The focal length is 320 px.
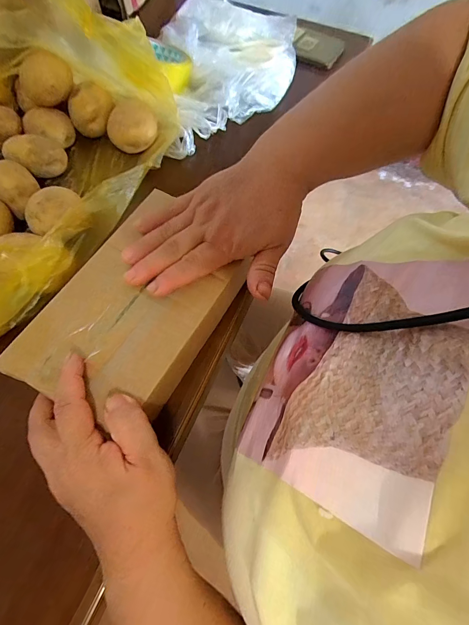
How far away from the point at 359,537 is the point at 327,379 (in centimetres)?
8.1

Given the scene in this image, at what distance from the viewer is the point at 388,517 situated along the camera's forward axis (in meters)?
0.142

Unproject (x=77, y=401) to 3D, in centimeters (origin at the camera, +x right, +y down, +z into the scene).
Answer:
(-10.3, 5.9, 20.8)

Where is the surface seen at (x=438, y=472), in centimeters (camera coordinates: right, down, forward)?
(8.7, 6.8, 13.6)

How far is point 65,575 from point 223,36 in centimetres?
68.0

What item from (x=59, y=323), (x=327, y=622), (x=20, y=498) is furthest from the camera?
(x=20, y=498)

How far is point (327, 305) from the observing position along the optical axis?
0.797 ft

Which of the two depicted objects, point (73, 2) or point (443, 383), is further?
point (73, 2)

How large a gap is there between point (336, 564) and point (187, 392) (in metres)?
0.202

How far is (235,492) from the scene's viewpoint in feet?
0.691

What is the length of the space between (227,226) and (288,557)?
21.6 cm

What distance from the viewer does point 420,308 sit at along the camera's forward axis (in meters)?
0.194

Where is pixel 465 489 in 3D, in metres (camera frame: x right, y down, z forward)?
(0.093, 0.072, 0.128)

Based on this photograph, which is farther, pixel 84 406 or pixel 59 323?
pixel 59 323

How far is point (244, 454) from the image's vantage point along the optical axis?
0.721 feet

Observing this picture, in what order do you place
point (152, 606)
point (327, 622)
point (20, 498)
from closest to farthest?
point (327, 622) → point (152, 606) → point (20, 498)

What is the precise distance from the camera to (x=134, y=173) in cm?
35.6

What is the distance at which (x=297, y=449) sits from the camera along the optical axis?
17.8 cm

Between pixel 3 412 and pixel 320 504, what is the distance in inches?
12.36

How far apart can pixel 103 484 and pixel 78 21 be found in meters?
0.412

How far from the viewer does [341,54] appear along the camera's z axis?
0.530 metres

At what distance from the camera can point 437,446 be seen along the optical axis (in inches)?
5.58

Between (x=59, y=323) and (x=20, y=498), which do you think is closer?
(x=59, y=323)
